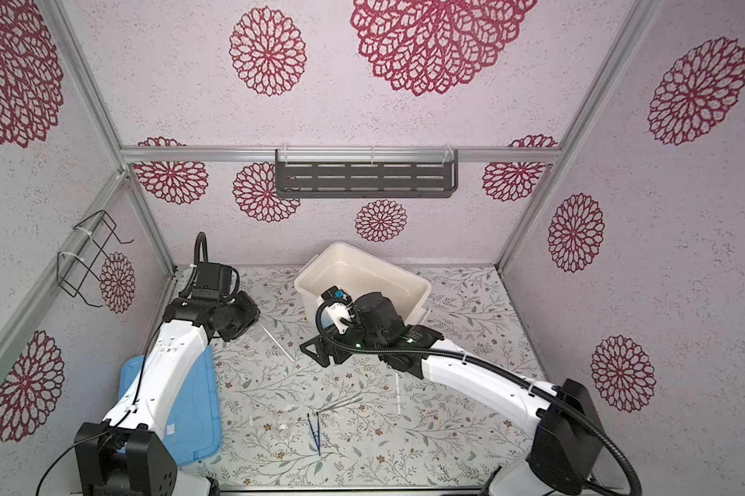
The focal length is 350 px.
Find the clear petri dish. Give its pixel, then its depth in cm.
(283, 428), 87.8 cm
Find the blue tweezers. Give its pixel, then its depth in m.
(316, 433), 0.867 m
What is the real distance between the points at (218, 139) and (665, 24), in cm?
98.7
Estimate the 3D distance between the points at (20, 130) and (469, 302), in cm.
120.4
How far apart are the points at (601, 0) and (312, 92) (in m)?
0.62
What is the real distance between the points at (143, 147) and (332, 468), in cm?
95.6
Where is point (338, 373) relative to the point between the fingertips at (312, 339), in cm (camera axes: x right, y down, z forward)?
6.6, 11.8, 18.8
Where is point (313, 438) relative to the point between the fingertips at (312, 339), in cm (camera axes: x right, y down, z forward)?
-0.1, 25.2, 7.3
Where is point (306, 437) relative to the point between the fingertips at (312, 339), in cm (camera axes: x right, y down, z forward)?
-1.8, 25.0, 7.5
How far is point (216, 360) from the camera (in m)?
1.00
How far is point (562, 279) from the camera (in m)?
0.99
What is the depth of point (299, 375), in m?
0.98
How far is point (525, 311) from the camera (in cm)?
116.8
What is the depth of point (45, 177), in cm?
72.0
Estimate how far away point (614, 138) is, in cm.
81.0
